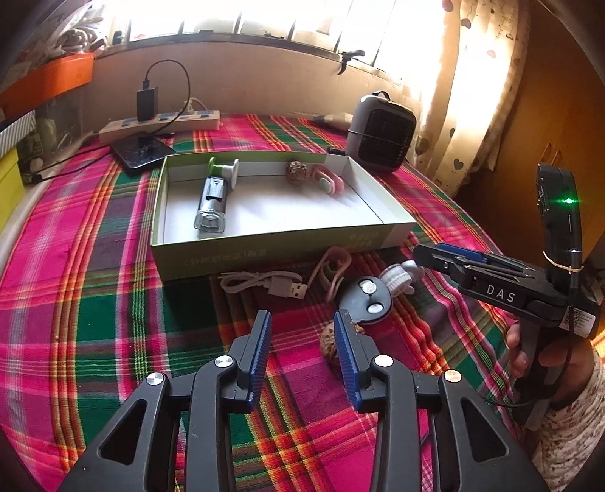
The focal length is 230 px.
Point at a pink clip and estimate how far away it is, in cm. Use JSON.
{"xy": [328, 181], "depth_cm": 27.6}
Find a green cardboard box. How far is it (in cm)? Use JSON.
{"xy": [280, 221], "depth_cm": 22.5}
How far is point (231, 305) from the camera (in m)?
0.154
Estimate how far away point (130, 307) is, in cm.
12.9
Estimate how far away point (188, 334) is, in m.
0.131
